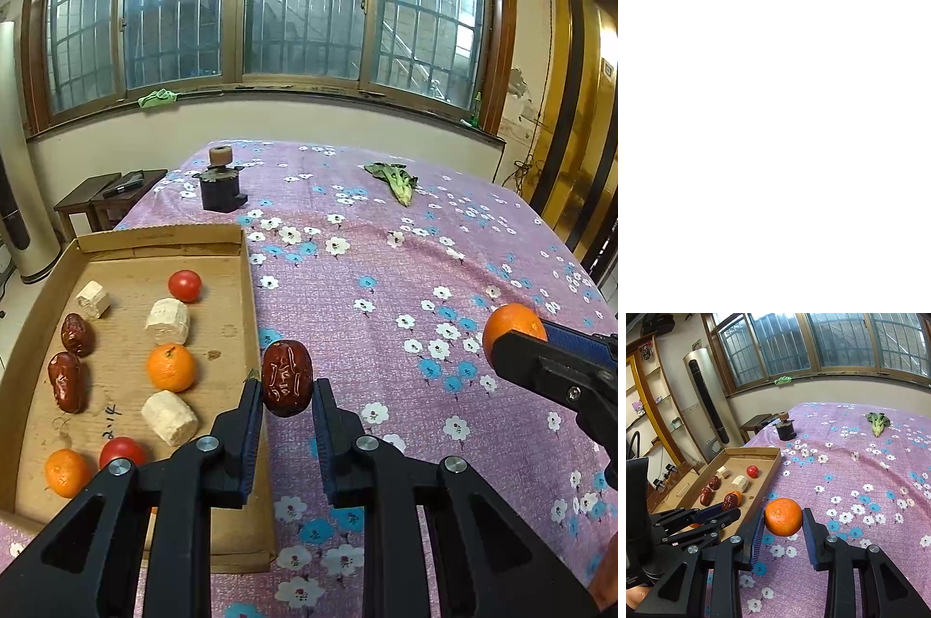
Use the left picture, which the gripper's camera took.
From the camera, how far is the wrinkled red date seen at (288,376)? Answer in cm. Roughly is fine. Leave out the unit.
11
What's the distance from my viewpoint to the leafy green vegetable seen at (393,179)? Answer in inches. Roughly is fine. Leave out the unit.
20
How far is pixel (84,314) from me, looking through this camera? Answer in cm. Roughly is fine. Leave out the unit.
22
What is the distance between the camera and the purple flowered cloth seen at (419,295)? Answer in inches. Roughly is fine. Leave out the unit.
12
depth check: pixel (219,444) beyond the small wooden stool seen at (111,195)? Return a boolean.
false
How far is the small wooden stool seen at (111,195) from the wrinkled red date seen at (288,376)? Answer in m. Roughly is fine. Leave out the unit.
1.40
